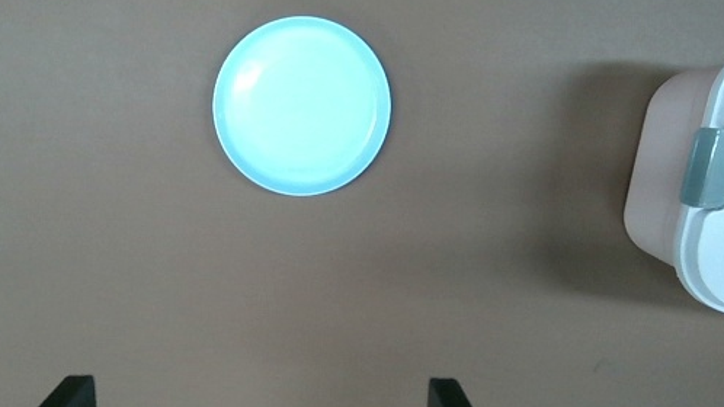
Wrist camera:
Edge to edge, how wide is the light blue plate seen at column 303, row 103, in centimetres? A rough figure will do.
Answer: ~19 cm
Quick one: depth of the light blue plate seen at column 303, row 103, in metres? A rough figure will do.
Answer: ~0.60 m
